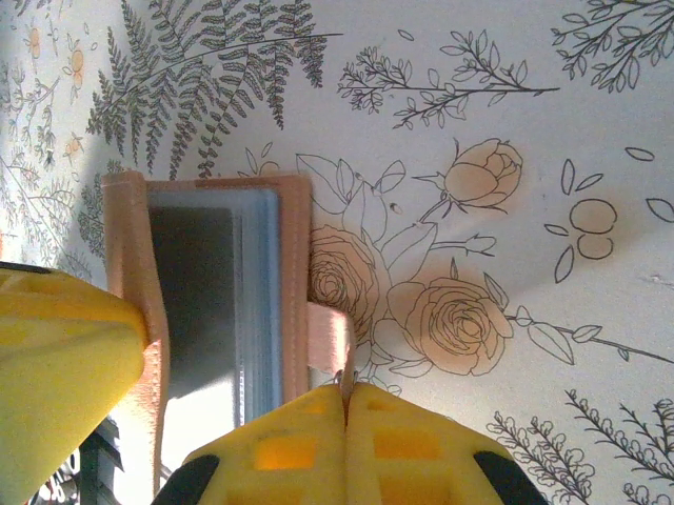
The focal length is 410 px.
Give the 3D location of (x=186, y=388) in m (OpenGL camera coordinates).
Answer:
(-0.055, -0.049, -0.146)

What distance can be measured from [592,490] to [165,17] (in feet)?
0.704

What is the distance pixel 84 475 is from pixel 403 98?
10.88 inches

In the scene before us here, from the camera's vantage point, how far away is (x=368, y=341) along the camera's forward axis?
0.125 m

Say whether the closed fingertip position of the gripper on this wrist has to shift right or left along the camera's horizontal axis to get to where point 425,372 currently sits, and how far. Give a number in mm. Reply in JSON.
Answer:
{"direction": "right", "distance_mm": 23}

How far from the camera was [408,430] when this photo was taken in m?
0.071

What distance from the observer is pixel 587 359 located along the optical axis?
3.62 inches

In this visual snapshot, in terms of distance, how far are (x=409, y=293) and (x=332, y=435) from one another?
5.5 centimetres

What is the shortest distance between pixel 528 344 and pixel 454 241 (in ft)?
0.101

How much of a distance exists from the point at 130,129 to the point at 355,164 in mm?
128

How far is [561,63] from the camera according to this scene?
0.294 ft

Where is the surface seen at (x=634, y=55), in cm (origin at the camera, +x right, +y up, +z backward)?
(6.0, 4.0, -8.2)

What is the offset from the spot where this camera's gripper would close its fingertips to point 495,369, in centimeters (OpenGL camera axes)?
(3.8, 0.6, -1.1)

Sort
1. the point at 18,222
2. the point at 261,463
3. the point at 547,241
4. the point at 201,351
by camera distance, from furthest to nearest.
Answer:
the point at 18,222 → the point at 201,351 → the point at 547,241 → the point at 261,463

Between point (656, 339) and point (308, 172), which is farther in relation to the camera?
point (308, 172)

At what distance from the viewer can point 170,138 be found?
0.174 meters

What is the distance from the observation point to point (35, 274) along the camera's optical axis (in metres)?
0.123

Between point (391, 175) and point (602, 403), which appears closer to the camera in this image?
point (602, 403)

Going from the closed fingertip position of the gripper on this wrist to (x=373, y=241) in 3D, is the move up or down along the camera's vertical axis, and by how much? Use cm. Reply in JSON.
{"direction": "up", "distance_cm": 3.9}

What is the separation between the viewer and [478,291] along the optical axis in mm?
105

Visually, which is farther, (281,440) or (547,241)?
(547,241)

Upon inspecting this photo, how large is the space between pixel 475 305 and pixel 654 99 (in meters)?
0.058

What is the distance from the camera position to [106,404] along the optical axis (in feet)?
0.330

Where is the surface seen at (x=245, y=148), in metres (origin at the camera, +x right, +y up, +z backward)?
(-0.034, 0.037, -0.148)

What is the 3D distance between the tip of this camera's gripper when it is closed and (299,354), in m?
0.042

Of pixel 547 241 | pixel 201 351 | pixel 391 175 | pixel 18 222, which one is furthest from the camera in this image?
pixel 18 222

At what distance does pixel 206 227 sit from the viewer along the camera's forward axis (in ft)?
0.419
